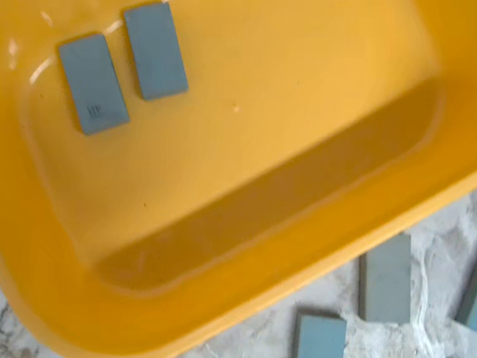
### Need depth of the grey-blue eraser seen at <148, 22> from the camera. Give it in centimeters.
22.1 cm

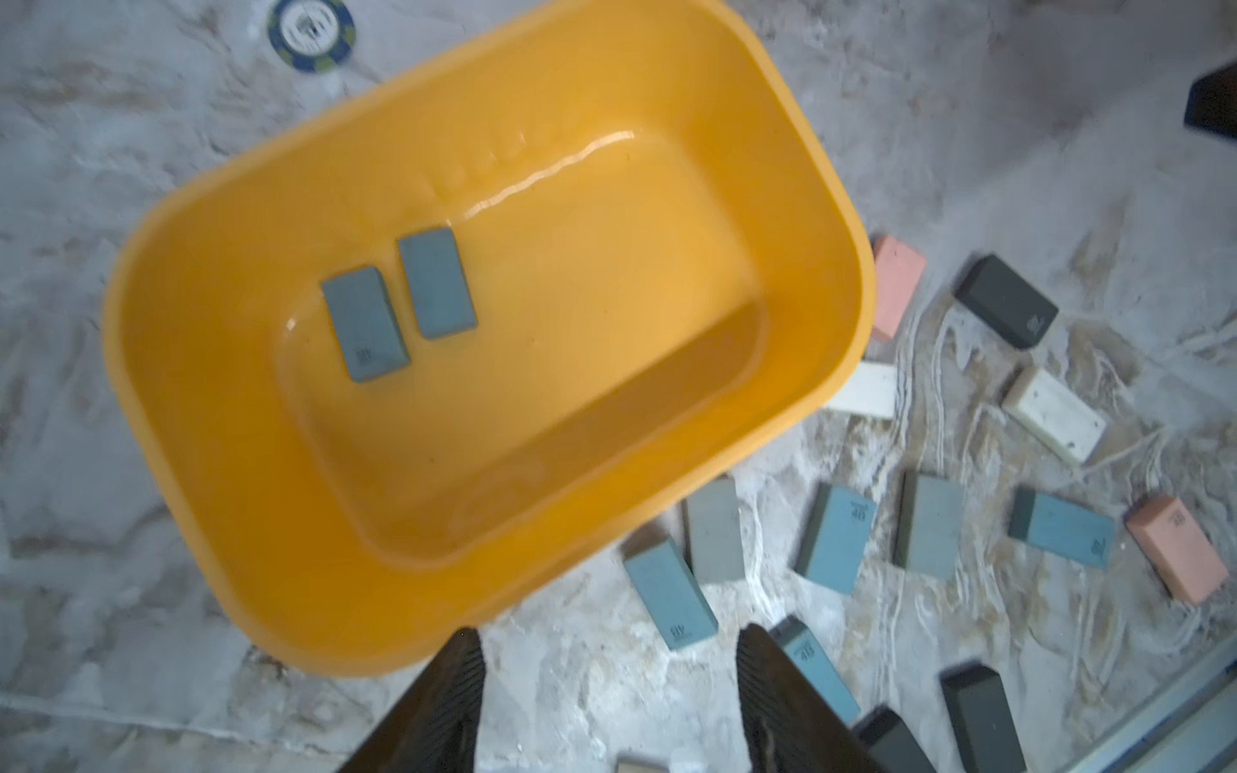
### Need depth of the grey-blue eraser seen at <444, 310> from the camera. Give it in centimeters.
19.2 cm

